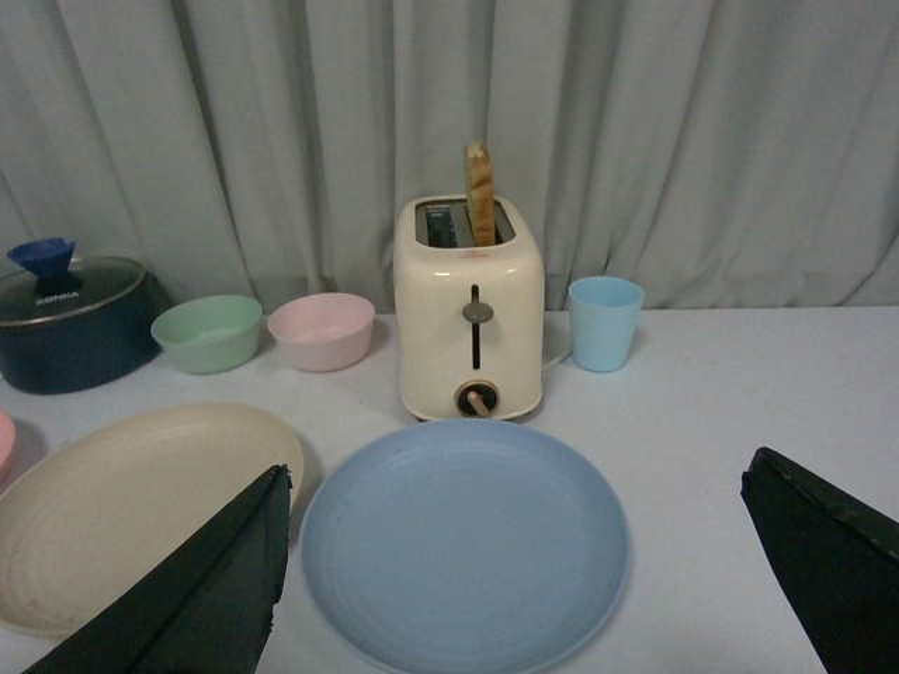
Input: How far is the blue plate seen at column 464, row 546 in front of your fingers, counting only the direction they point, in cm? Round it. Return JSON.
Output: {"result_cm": 20}
